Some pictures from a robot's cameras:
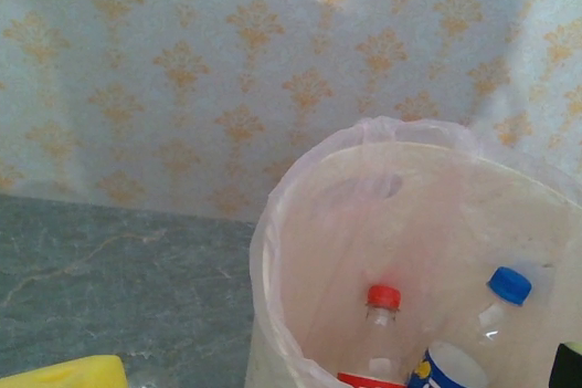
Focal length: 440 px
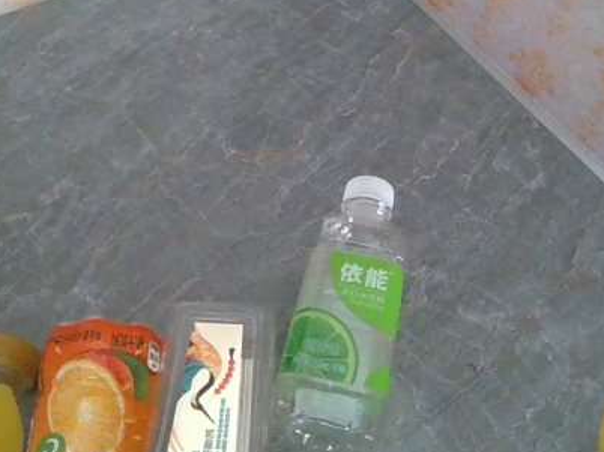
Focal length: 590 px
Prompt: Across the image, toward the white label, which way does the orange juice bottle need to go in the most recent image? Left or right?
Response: right

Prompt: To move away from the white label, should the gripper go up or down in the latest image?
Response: up

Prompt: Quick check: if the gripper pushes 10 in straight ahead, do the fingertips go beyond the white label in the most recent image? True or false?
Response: true

